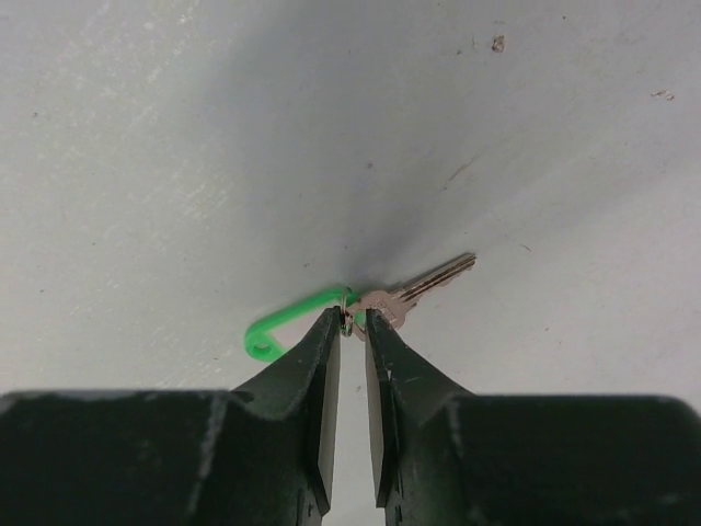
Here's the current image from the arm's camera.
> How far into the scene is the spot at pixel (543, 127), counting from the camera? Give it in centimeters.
13.0 cm
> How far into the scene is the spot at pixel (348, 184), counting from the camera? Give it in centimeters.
13.1 cm
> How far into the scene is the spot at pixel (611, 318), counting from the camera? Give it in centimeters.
19.6 cm
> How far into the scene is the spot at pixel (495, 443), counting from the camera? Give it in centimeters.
3.2 cm
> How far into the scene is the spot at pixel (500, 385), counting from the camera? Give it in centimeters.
21.5 cm
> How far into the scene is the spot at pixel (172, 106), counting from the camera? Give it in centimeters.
10.9 cm
